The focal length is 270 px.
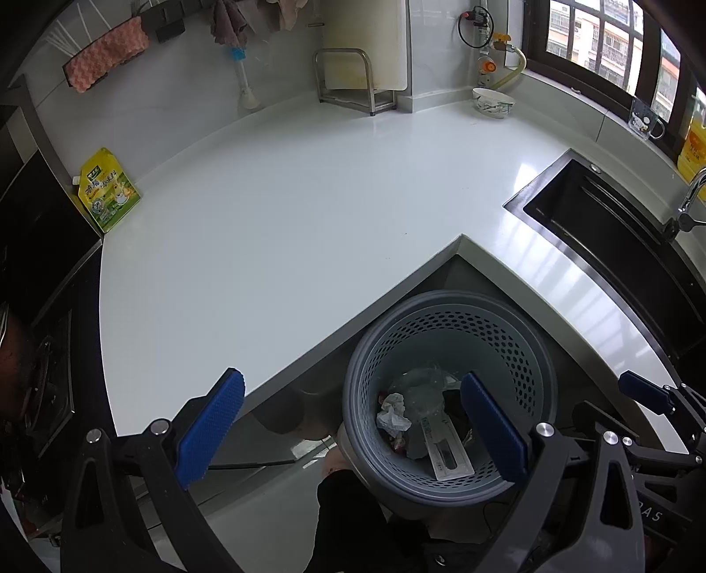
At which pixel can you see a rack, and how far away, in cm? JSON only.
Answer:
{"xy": [353, 79], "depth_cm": 47.5}

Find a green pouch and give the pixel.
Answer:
(108, 192)

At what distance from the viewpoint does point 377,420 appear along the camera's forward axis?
402 millimetres

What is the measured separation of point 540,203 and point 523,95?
0.44 metres

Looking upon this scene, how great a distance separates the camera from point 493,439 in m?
0.07

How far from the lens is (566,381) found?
10.28 inches

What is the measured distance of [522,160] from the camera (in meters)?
0.39

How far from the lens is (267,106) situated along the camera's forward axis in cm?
54.1

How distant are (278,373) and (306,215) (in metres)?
0.20

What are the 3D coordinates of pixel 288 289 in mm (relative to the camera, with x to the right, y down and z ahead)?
(-68, -6, 278)

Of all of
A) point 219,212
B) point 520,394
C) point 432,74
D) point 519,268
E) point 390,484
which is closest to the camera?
point 390,484

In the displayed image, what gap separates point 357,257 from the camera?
0.29 m

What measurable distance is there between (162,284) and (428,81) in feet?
2.27

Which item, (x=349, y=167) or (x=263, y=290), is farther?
(x=349, y=167)

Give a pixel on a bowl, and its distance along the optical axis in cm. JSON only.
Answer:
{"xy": [493, 102], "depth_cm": 45.8}

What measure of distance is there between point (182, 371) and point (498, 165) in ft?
1.81

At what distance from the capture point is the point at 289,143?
0.47 metres

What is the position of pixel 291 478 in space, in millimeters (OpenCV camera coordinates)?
(-231, 679, 813)

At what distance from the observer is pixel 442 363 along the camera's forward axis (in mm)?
492
